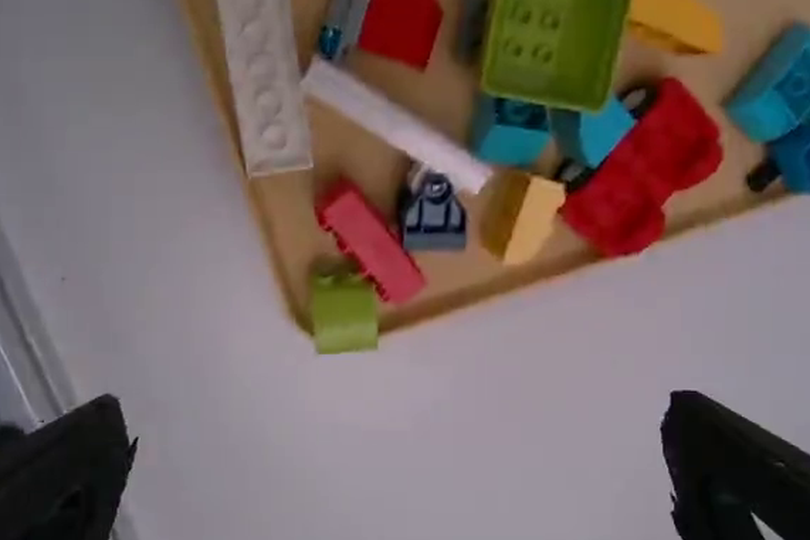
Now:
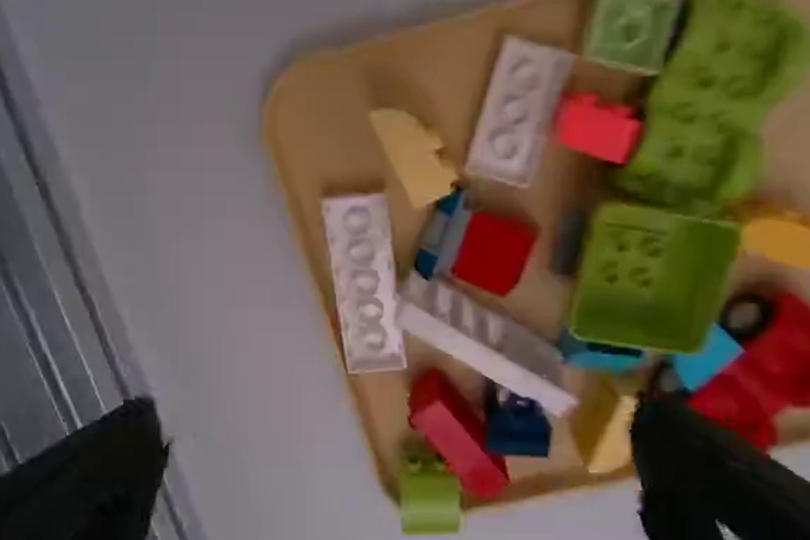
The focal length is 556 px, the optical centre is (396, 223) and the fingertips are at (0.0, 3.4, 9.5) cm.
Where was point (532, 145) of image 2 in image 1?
out of view
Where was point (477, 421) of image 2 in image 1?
[389, 219]
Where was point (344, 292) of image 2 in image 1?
[239, 80]
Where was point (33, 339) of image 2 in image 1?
out of view
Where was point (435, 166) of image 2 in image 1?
out of view
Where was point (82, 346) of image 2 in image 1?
out of view
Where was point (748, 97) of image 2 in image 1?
out of view
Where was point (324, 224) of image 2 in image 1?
out of view
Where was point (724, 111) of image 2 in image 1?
out of view
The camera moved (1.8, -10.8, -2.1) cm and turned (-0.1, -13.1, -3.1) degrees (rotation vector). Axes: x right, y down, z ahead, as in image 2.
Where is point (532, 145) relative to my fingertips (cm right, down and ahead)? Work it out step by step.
In image 1: out of view, so can't triangulate
Estimated depth ≈ 27.1 cm
Right of the camera = (x − centre x) × depth ÷ focal length = (532 − 396) × 27.1 ÷ 556 = 6.6 cm
Down from the camera = (y − centre y) × depth ÷ focal length = (145 − 223) × 27.1 ÷ 556 = -3.8 cm
From the fingertips = (right, down, depth) − fingertips = (6.6, -3.8, 27.1) − (0.0, 3.4, 9.5) = (6.6, -7.2, 17.6) cm
Between the fingers? no
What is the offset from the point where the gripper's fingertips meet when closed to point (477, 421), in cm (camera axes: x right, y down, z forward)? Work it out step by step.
In image 1: (389, 219)
Lens distortion: small
Corrected for the turn = (389, 219) rotated by (0.1, 13.1, 3.1) degrees = (518, 221)
Disparity in y = 221 − 421 = -200 px
Pixels from centre = 221 − 223 = -2 px
Depth = (focal length × move down − pixels from centre × move ahead) ÷ disparity = (556 × (-10.8) − (-2) × (-2.1)) ÷ (-200) = (-6004.8 − 4.2) ÷ (-200) = -6009 ÷ (-200) = 30.0 cm
Right of the camera = (x − centre x) × depth ÷ focal length = (477 − 396) × 30.0 ÷ 556 = 4.4 cm
Down from the camera = (y − centre y) × depth ÷ focal length = (421 − 223) × 30.0 ÷ 556 = 10.7 cm
From the fingertips = (right, down, depth) − fingertips = (4.4, 10.7, 30.0) − (0.0, 3.4, 9.5) = (4.4, 7.3, 20.5) cm
Between the fingers? no
